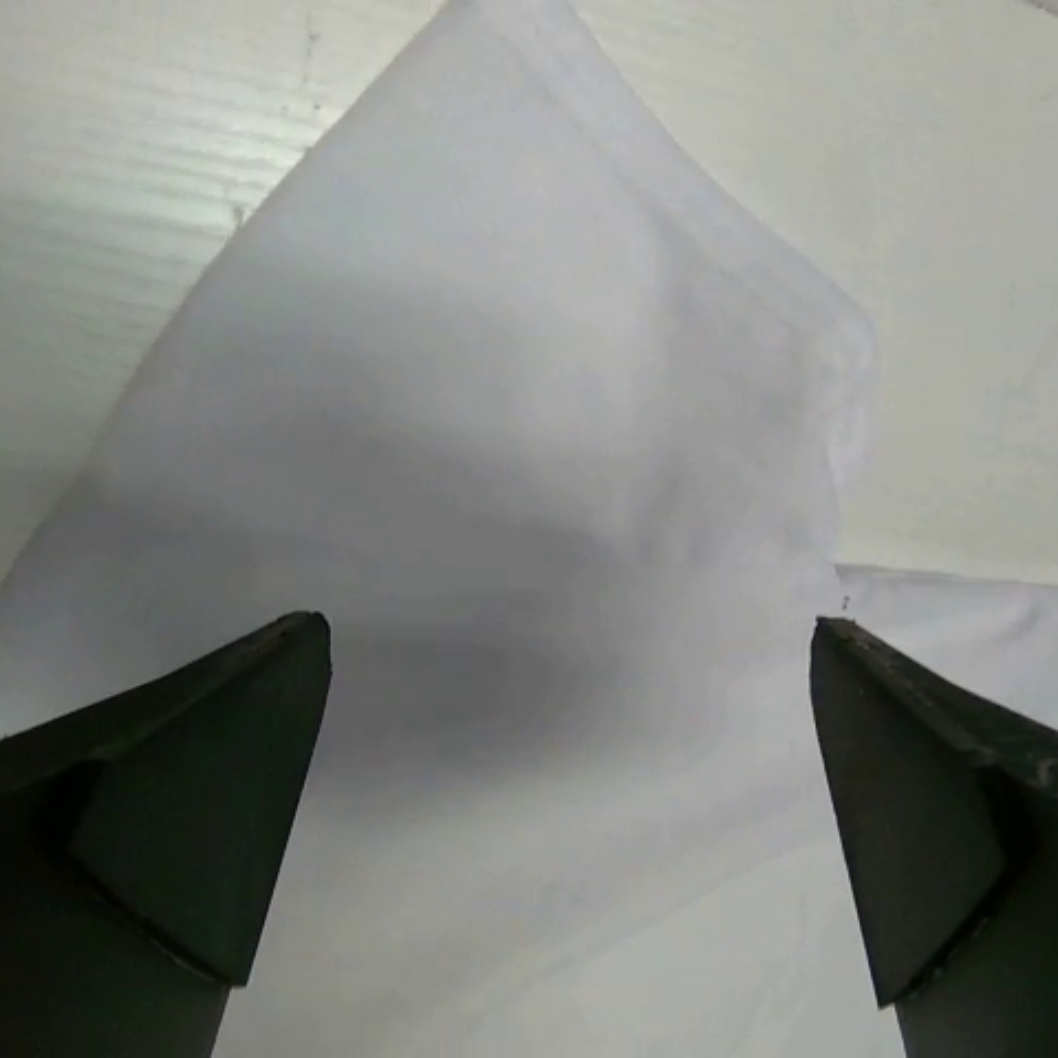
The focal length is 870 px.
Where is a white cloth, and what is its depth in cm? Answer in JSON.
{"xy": [503, 402], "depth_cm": 21.5}
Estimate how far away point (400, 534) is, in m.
0.216
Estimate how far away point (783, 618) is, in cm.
25.3
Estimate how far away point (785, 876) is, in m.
0.278
